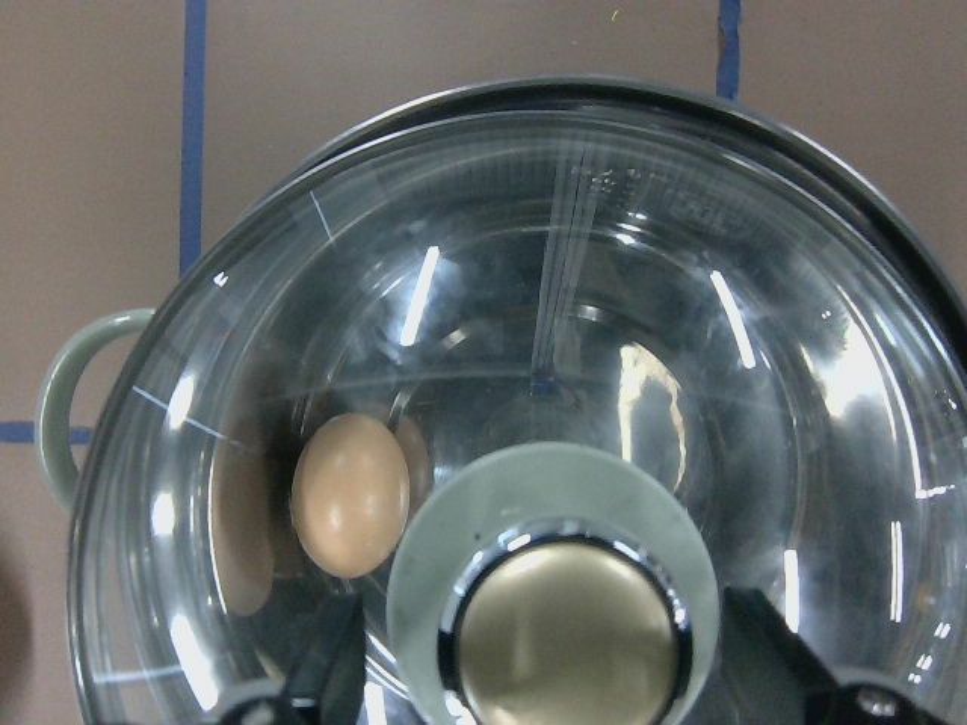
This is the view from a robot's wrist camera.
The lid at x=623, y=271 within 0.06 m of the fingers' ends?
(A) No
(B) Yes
A
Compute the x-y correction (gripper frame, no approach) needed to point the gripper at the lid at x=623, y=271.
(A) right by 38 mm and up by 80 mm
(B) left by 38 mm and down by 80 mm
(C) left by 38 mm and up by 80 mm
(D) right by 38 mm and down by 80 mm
A
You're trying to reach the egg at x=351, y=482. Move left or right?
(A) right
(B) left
B
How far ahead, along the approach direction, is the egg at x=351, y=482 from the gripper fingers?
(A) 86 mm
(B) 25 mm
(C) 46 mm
A
